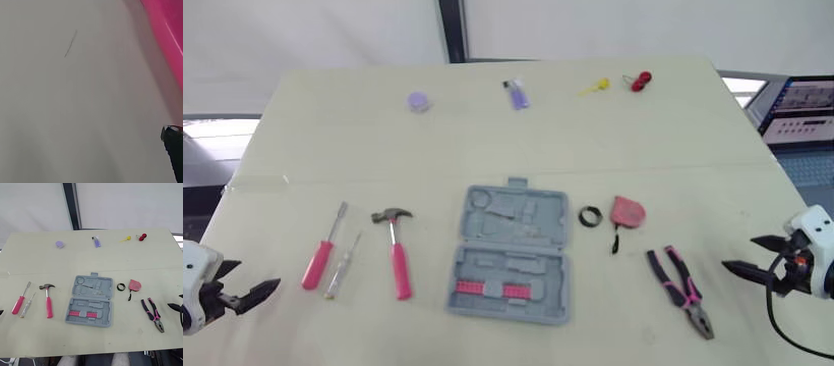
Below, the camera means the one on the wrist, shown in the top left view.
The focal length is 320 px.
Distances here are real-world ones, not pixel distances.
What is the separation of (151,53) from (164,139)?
0.203ft

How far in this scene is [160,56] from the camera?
158 mm

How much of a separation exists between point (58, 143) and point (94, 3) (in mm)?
75

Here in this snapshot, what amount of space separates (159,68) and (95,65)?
1.16 inches

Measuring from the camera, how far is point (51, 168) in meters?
0.141

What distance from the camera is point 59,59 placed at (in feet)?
0.526

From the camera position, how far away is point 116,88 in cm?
15.3

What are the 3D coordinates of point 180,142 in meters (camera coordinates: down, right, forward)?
(0.015, 0.025, 0.096)

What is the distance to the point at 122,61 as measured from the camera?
15.8cm

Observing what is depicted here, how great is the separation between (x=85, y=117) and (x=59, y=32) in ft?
0.156

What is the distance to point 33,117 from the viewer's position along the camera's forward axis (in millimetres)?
150

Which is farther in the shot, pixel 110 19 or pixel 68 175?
pixel 110 19

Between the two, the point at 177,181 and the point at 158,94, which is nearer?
the point at 177,181

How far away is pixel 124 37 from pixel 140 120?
0.138 feet

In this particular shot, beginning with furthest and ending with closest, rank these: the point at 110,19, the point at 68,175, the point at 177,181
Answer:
the point at 110,19 > the point at 68,175 > the point at 177,181

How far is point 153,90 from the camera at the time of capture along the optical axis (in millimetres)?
153

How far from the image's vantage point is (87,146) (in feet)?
0.473

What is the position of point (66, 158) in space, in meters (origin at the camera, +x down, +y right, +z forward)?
(0.030, -0.011, 0.142)

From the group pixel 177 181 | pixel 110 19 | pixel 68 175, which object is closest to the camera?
pixel 177 181

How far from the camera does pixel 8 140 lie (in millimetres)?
145

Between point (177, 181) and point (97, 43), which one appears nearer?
point (177, 181)

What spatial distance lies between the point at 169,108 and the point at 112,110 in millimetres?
25

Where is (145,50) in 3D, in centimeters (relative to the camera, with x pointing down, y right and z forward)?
(-1.9, 2.5, 16.0)
